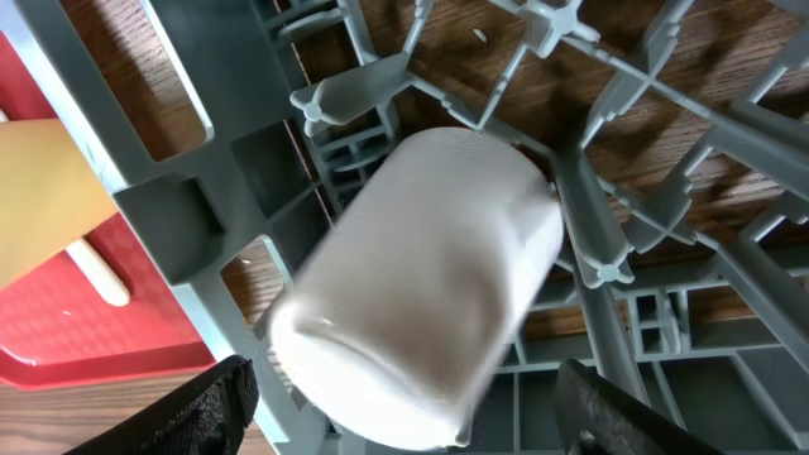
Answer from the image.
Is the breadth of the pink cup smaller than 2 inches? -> Nope
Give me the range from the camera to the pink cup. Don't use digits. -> Four inches
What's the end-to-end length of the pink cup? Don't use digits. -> Four inches
